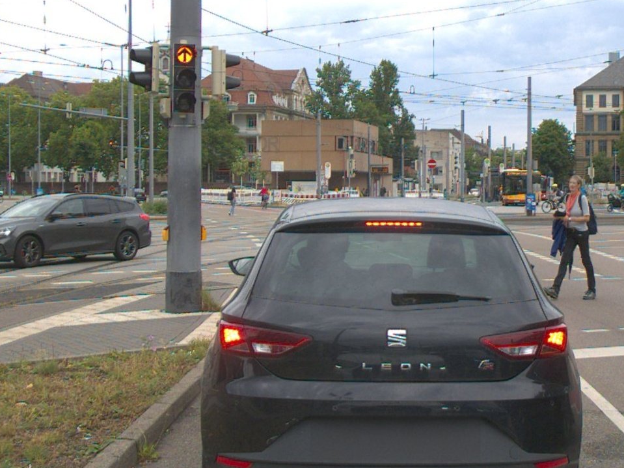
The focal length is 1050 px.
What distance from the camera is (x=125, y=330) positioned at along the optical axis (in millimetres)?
11501

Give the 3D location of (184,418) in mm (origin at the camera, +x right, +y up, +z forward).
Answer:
(-812, -1129, 6882)

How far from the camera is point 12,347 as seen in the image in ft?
34.0

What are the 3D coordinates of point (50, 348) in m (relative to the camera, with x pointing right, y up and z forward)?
(-2.48, -1.04, 10.29)

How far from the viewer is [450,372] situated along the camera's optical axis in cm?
426

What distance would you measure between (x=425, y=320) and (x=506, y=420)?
51 centimetres

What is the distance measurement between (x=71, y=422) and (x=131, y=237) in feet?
58.9

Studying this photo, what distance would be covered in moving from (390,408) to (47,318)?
944 cm

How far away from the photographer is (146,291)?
1586 centimetres

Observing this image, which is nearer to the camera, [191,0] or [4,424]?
[4,424]

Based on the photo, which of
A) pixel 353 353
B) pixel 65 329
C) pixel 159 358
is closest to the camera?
pixel 353 353

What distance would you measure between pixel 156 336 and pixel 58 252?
12.4 m

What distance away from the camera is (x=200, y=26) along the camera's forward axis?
515 inches

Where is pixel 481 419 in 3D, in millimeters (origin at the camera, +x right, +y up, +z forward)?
(687, -714, 4240)

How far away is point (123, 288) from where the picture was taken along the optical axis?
16.9m

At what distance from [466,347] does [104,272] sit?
16.9 metres

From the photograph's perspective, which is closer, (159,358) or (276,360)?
(276,360)

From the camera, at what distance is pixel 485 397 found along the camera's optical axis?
4230 mm

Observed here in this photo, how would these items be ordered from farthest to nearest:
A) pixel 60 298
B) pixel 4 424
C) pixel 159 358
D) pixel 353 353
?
pixel 60 298 > pixel 159 358 > pixel 4 424 > pixel 353 353

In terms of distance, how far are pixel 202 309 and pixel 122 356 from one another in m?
4.03

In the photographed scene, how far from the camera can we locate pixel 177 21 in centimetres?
1297

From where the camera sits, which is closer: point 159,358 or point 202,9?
point 159,358

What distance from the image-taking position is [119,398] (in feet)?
23.3
